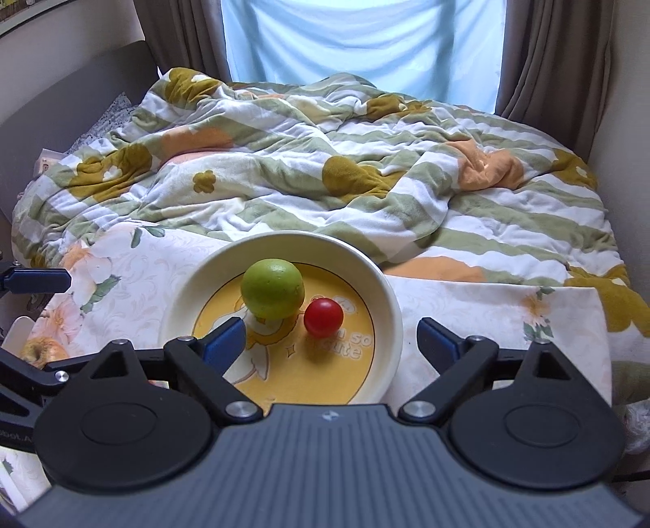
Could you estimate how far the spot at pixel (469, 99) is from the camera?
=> 44.4 in
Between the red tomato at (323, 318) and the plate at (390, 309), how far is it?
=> 2.0 in
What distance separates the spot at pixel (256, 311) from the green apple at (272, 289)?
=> 1.0 in
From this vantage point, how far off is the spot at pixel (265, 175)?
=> 26.6 in
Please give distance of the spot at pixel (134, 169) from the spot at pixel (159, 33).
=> 35.3 in
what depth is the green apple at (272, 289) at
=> 8.9 in
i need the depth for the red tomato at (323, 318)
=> 9.0 in
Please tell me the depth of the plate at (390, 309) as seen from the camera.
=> 8.8 in
